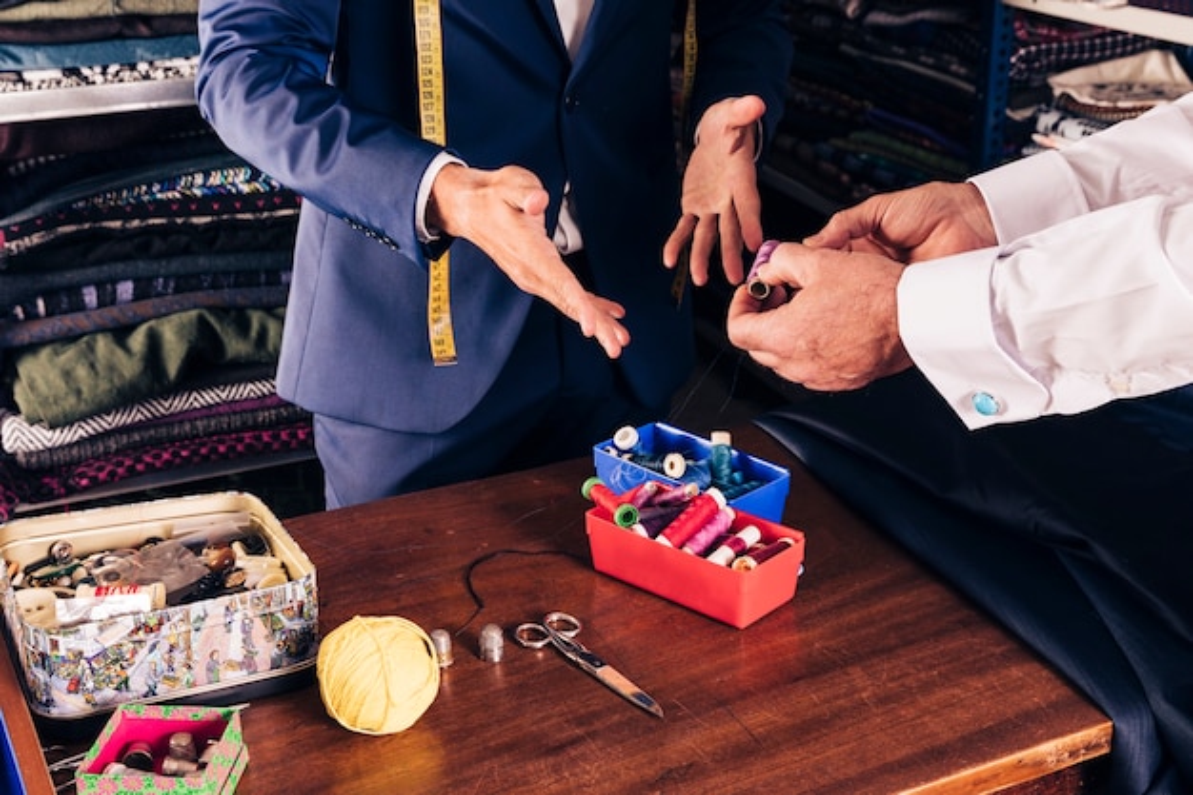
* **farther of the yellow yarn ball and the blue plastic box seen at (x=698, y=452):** The blue plastic box.
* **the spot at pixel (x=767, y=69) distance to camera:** 6.4 feet.
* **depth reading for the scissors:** 4.9 feet.
